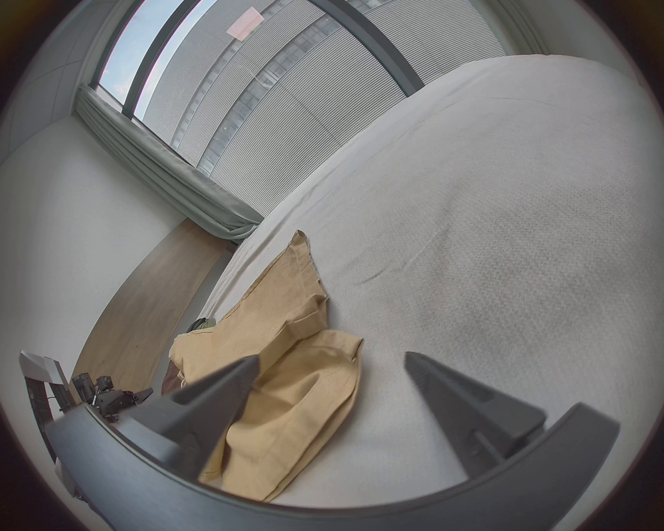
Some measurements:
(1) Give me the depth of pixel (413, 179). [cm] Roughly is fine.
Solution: 17 cm
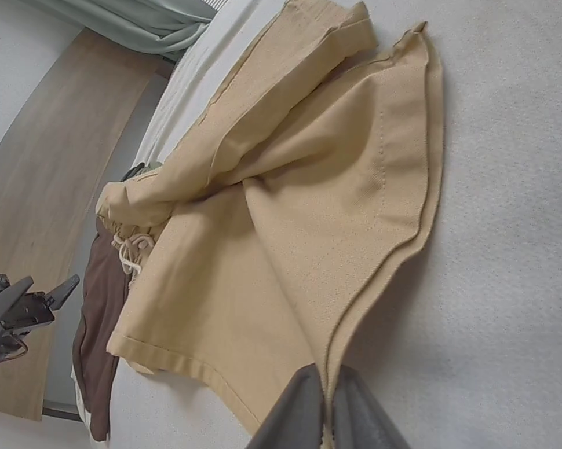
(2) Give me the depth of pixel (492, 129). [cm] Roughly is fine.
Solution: 8 cm
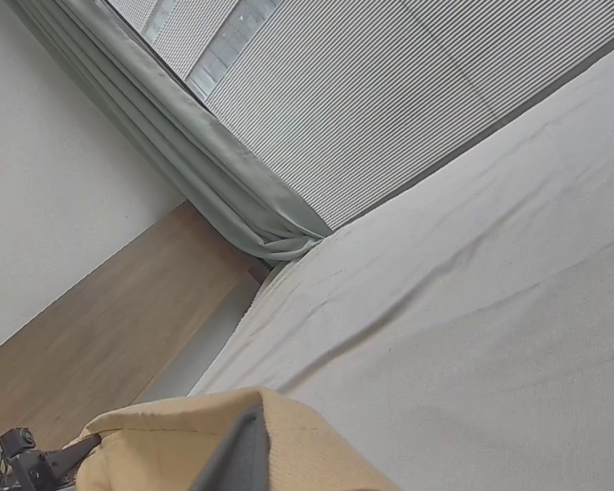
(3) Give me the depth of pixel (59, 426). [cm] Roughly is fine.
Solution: 78 cm
